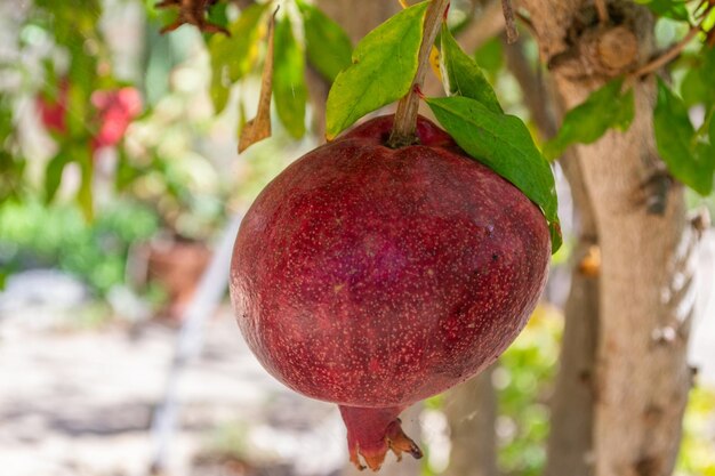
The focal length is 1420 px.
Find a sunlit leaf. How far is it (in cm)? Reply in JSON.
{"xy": [501, 151], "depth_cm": 43.9}
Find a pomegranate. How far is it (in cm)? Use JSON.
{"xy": [385, 277], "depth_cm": 41.1}
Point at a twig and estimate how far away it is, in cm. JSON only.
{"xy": [666, 55], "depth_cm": 54.3}
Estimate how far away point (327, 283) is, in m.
0.414
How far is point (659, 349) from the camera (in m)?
0.681
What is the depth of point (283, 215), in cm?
42.9
